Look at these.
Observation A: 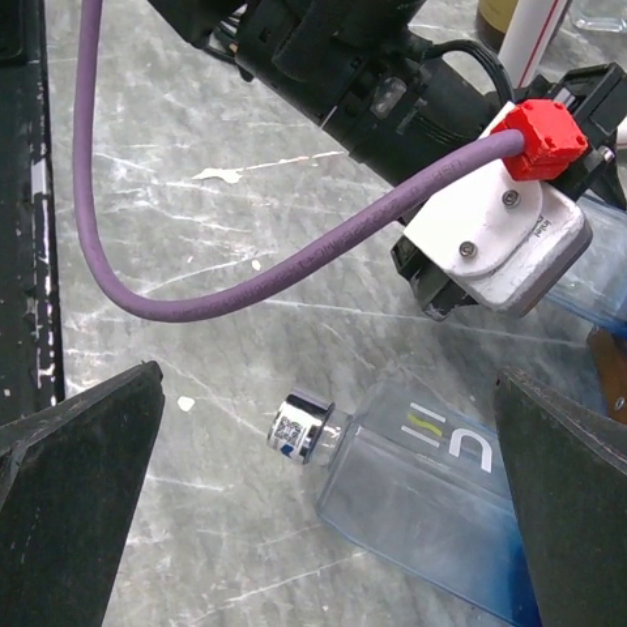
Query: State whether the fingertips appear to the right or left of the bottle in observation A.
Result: left
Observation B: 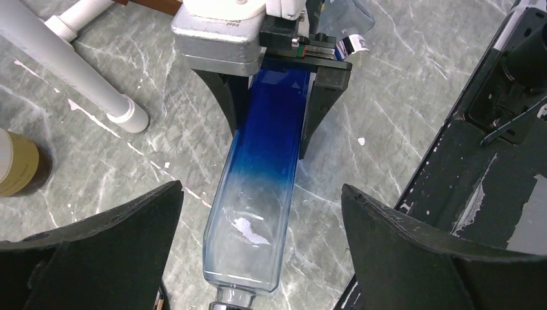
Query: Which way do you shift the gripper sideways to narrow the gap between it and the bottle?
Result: left
